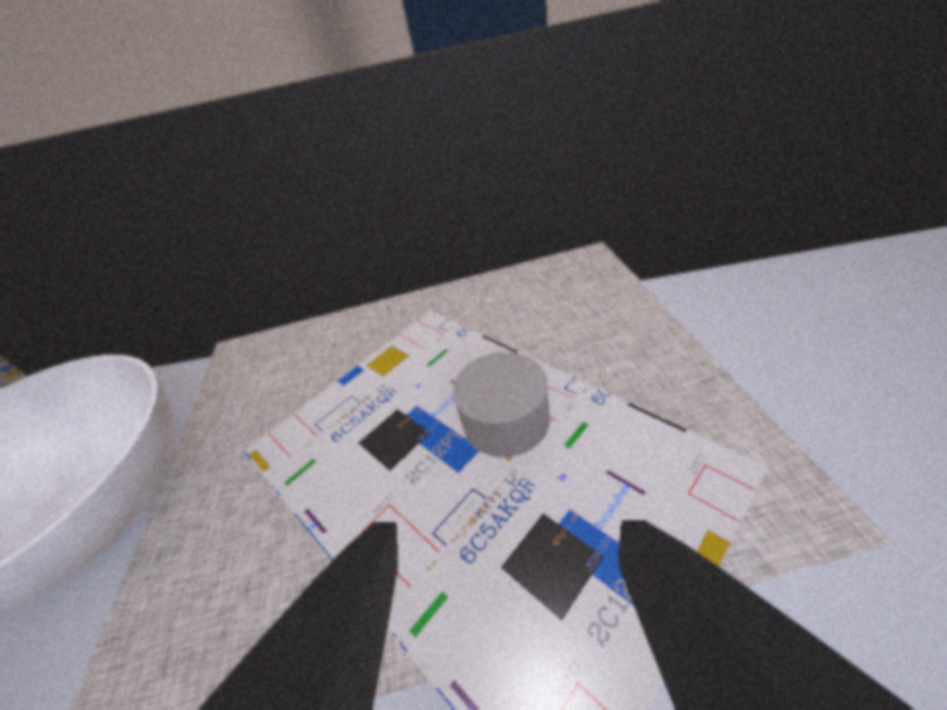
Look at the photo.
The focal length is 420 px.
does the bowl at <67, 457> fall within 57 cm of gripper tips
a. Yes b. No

a

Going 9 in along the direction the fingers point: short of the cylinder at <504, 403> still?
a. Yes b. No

b

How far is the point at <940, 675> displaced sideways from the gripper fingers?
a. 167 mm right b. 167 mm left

a

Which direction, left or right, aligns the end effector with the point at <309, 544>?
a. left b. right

a

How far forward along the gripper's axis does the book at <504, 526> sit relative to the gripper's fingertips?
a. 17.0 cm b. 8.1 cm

b

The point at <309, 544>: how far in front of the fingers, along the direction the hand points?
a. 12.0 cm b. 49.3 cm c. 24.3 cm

a

